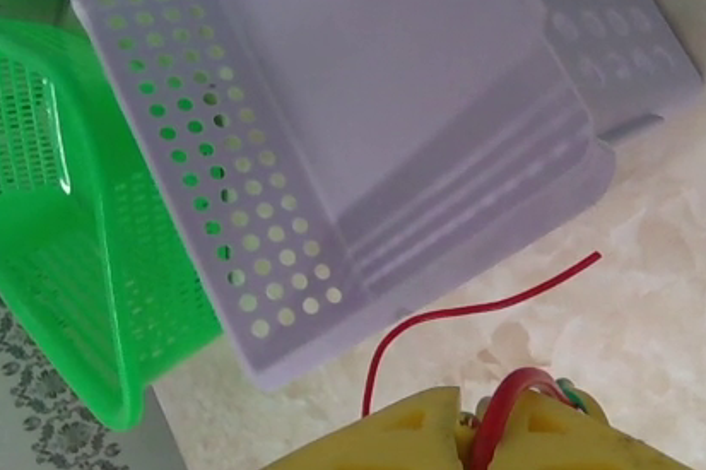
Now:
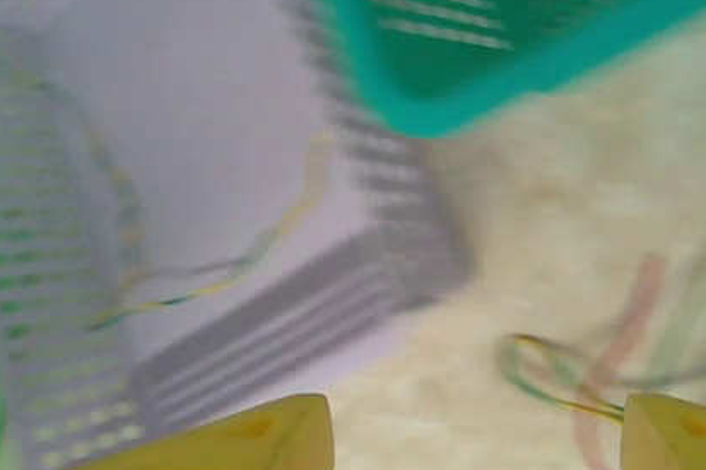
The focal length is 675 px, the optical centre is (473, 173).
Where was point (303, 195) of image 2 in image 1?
[465, 8]
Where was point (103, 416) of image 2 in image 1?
[304, 280]
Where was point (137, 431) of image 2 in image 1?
[340, 294]
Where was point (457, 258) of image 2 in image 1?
[681, 57]
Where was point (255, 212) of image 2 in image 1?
[414, 40]
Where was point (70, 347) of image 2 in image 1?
[257, 214]
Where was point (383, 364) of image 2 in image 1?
[594, 207]
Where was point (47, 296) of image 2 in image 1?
[224, 164]
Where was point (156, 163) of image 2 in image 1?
[301, 2]
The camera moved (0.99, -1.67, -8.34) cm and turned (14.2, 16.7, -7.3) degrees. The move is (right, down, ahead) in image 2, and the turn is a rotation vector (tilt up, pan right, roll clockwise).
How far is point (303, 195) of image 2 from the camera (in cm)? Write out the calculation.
In image 1: (465, 8)
Lens distortion: small
Without the rotation = (465, 8) rotated by (-14.2, -16.7, 7.3) degrees = (276, 163)
Disparity in y = 163 - 195 = -32 px
Pixels from centre = 163 - 173 = -10 px
Depth = (focal length × move down - pixels from centre × move ahead) / disparity = (675 × (-1.67) - (-10) × (-8.34)) / (-32) = (-1127.25 - 83.4) / (-32) = -1210.65 / (-32) = 37.8 cm
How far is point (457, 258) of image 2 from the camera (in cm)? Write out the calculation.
In image 1: (681, 57)
Lens distortion: small
Without the rotation = (681, 57) rotated by (-14.2, -16.7, 7.3) degrees = (479, 241)
Disparity in x = 479 - 457 = 22 px
Pixels from centre = 479 - 473 = 6 px
Depth = (focal length × move right - pixels from centre × move ahead) / disparity = (675 × 0.99 - 6 × (-8.34)) / 22 = (668.25 - (-50.04)) / 22 = 718.29 / 22 = 32.6 cm
